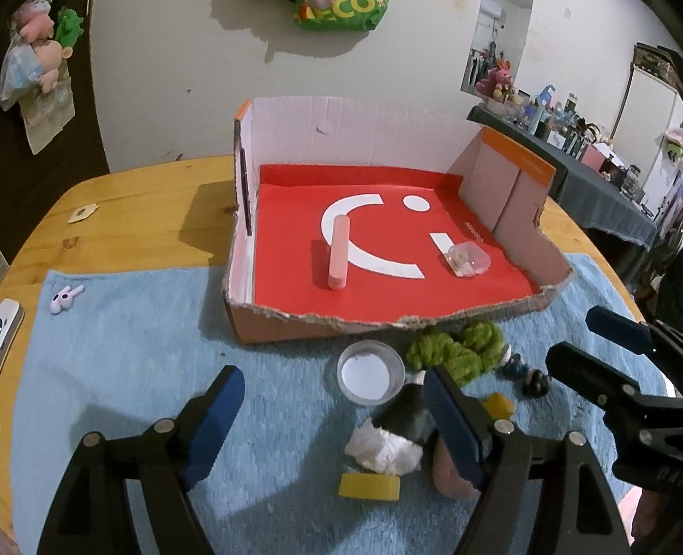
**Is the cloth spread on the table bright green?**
No, it's blue.

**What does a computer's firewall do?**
It monitors network traffic and blocks connections that break its security rules.

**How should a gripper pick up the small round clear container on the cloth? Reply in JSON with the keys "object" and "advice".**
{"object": "small round clear container", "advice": "Grip it gently by its sides and keep it level"}

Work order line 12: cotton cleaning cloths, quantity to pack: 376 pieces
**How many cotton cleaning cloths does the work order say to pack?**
376 pieces

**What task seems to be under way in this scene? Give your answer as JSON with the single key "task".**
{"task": "sorting small objects between the tabletop and an open box"}

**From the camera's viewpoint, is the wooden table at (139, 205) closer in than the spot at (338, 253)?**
no

